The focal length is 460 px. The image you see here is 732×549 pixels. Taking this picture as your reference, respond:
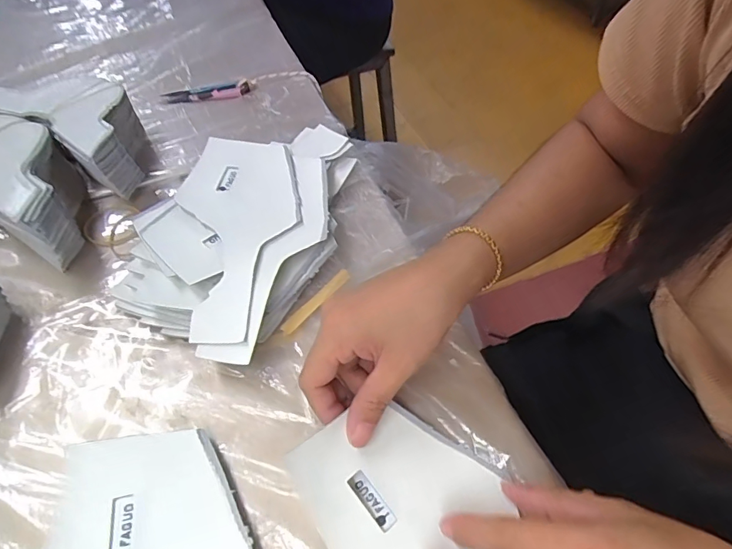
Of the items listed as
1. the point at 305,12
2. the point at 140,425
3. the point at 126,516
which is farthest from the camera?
the point at 305,12

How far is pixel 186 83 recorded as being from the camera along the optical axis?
0.547 meters

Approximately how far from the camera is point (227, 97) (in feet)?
1.739

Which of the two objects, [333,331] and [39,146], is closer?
[333,331]

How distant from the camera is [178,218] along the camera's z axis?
372 mm

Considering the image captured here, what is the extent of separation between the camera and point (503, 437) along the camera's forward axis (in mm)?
297

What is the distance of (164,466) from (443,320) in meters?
0.188

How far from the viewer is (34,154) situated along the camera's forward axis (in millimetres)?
373

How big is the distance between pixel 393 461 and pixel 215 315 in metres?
0.156

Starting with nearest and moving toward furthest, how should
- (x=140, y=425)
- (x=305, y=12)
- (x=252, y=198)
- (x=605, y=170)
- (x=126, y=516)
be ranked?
(x=126, y=516), (x=140, y=425), (x=605, y=170), (x=252, y=198), (x=305, y=12)

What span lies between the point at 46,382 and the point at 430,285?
0.888 ft

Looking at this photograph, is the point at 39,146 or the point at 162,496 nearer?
the point at 162,496

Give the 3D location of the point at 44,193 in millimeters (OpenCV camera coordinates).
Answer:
(-243, -61, 347)

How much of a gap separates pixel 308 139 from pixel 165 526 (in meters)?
0.347

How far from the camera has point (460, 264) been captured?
28.1cm

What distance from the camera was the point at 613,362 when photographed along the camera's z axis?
0.389 meters

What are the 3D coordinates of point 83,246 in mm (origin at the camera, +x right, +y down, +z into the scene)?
(-245, -24, 397)

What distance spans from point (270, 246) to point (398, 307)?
134 millimetres

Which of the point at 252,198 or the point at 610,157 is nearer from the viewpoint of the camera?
the point at 610,157

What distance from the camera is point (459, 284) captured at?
27.6cm

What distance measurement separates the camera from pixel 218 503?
263mm

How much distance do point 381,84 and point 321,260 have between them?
0.831m

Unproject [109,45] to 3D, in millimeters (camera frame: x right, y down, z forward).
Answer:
(-331, -295, 590)
